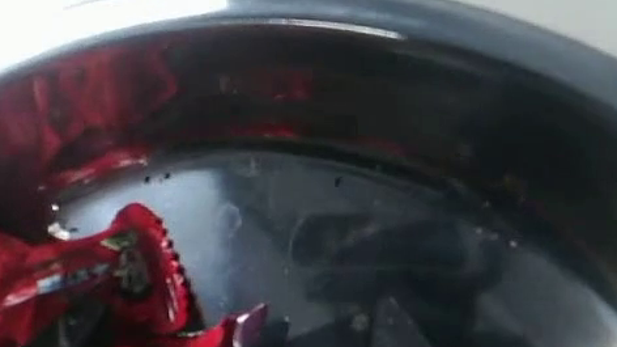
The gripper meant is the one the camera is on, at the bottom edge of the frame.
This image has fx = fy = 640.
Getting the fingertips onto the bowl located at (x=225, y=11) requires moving 0.003 metres left, 0.059 metres up and 0.008 metres forward.
